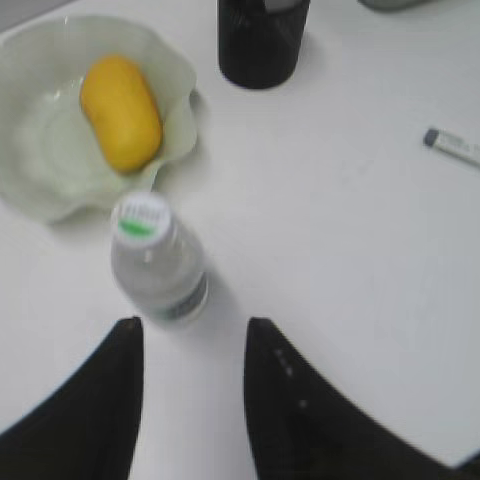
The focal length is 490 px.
If each half of the frame held a separate inventory, which half's inventory, left or right, would contain the yellow mango?
left
To slide the yellow mango to the nearest side edge of the photo, which way should it move, left or right?
left
Using top-left origin pixel coordinates, which of the bottle at 156,254 or the yellow mango has the maximum vertical coordinate?
the bottle
Plotting raw top-origin pixel (x, y) centers on a standard y-up chart, which point sits nearer the chart's top, the yellow mango or the bottle at 156,254?
the bottle
